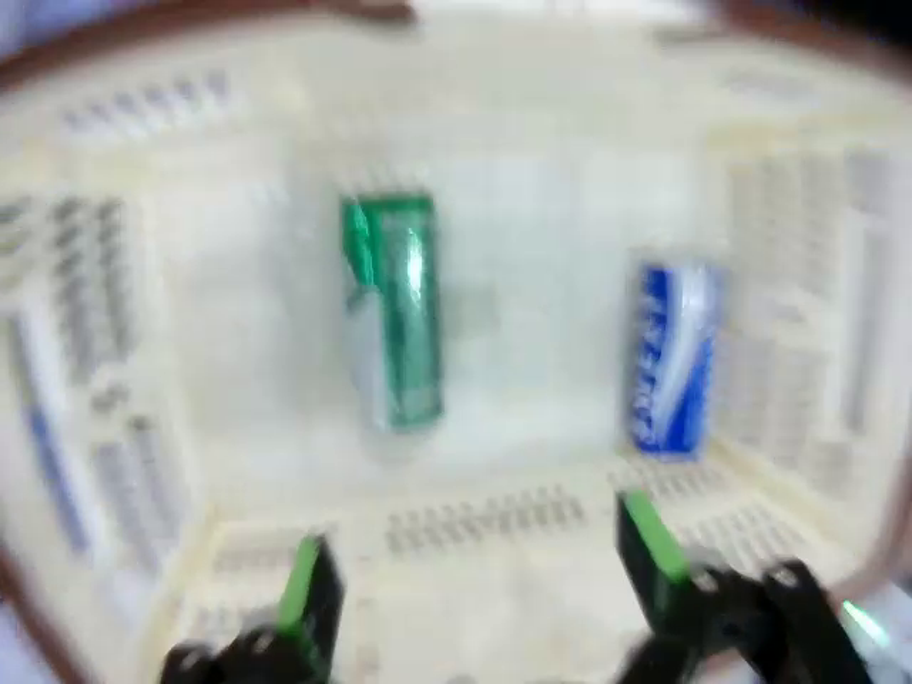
- How much is the width of the green can at (391, 312)?
- approximately 4.8 cm
- What distance is the blue can at (670, 356) from the camera at?
- approximately 30.5 cm
- From the image, estimate how long the green can at (391, 312) really is.
- approximately 12.7 cm
